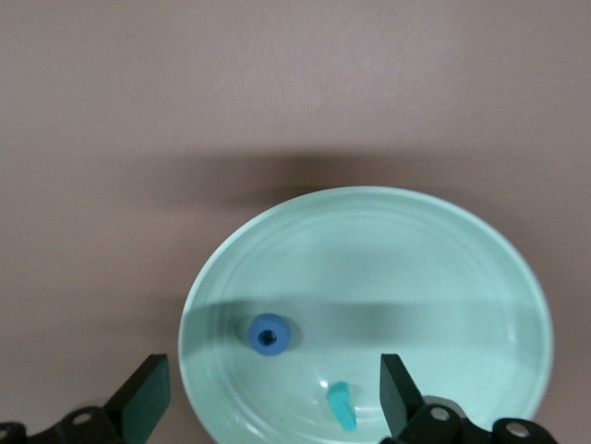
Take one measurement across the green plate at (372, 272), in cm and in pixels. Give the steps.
True size ≈ 18.4 cm
Edge pixels: (183, 315), (548, 315)
Size in the image = 548 − 183 = 365 px
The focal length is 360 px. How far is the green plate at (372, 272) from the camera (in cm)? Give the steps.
Distance from the camera = focal length × true size ÷ size in the image = 360 × 18.4 ÷ 365 = 18.1 cm
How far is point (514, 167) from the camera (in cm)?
18.3
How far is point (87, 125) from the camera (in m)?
0.186
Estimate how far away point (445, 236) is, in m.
0.183
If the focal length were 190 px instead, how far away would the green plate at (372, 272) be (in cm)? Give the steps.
Distance from the camera = focal length × true size ÷ size in the image = 190 × 18.4 ÷ 365 = 9.6 cm
